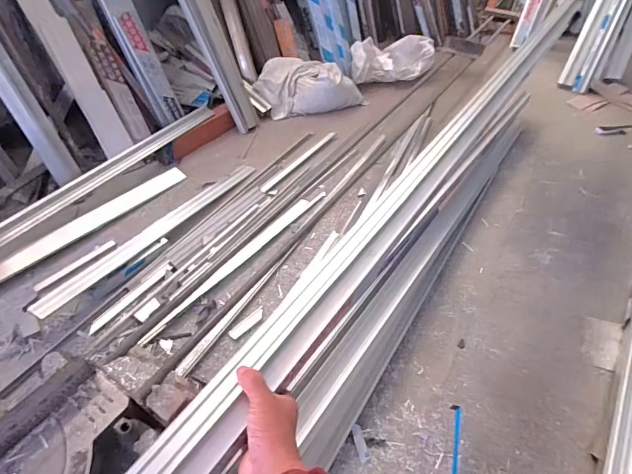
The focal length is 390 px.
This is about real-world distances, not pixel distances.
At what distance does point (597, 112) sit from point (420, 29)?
3.350ft

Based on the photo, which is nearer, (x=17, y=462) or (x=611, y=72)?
(x=17, y=462)

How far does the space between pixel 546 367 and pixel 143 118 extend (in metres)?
1.493

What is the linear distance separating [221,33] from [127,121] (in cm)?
49.9

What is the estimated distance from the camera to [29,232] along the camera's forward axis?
1.134m

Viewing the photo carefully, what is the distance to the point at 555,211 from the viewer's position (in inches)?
51.80

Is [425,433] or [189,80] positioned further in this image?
[189,80]

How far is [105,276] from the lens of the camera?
1064 millimetres

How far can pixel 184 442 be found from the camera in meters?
0.416

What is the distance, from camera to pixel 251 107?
1.645m

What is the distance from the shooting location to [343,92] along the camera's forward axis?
1744 millimetres

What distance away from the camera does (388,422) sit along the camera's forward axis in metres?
0.834

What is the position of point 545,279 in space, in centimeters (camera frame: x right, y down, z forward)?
(64.0, 11.8, 109.7)

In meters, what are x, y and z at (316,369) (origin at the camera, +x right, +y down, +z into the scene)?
(0.001, 0.260, 0.772)

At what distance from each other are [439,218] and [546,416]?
55.6 centimetres

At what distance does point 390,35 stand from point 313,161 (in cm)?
138.7

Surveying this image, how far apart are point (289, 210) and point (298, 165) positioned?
0.836 feet

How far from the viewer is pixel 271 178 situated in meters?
1.375

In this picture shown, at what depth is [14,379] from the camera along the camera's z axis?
90.7cm

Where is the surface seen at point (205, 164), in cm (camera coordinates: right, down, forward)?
(-41.3, -27.0, 146.8)

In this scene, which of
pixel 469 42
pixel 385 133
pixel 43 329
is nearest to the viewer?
pixel 43 329

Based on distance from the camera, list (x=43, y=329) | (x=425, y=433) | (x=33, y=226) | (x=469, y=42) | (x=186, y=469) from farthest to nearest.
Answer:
(x=469, y=42) > (x=33, y=226) > (x=43, y=329) > (x=425, y=433) > (x=186, y=469)
